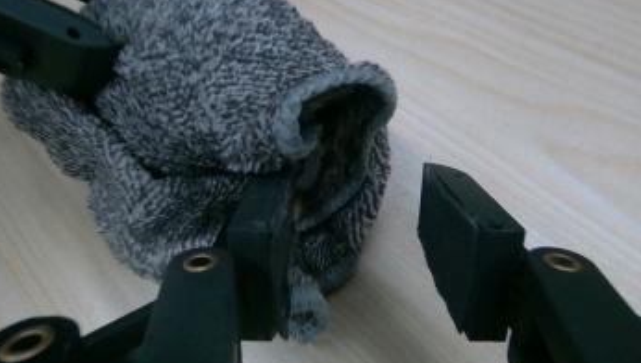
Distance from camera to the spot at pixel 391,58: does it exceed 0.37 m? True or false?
false
